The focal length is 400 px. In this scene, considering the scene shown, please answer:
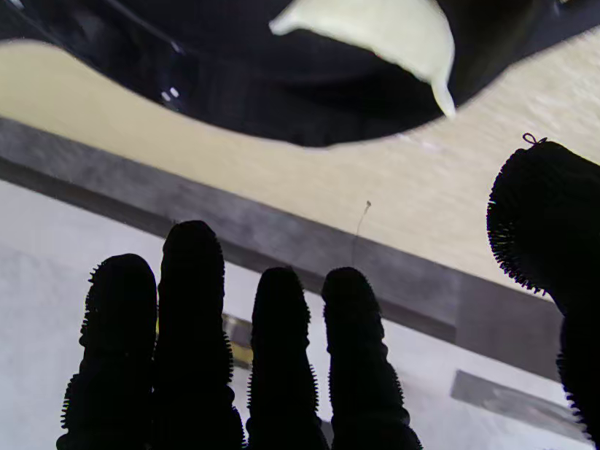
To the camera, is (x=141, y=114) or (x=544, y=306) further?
(x=544, y=306)

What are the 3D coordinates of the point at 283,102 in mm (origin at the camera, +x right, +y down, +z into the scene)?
(-9, -69, 226)

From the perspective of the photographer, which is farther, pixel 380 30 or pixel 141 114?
pixel 141 114

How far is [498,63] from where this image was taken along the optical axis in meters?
0.145

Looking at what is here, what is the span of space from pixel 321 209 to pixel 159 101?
25.1 cm

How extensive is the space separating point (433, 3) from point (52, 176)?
1.359 feet

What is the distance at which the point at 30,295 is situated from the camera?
38.5 centimetres

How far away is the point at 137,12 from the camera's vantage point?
0.670ft

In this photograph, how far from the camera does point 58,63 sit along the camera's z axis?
0.286 meters

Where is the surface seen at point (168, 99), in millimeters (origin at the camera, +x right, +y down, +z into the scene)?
(-75, -71, 228)

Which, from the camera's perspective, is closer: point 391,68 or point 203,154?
point 391,68

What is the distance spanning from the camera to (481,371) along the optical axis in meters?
0.503

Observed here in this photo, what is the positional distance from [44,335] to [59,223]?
113 millimetres

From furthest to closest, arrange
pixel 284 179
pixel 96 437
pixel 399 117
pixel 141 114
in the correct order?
pixel 284 179 > pixel 141 114 > pixel 399 117 > pixel 96 437

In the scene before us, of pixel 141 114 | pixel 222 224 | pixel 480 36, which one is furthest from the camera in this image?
pixel 222 224

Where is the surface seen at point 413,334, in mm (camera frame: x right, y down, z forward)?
(139, 135, 487)

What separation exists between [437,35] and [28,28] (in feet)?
0.617

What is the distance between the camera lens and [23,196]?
40.8 cm

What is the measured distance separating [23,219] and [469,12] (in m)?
0.432

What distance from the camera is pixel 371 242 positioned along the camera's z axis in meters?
0.508

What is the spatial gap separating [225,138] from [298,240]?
17.9 centimetres

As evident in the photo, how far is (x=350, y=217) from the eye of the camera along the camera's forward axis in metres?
0.449

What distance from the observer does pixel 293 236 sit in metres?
0.477
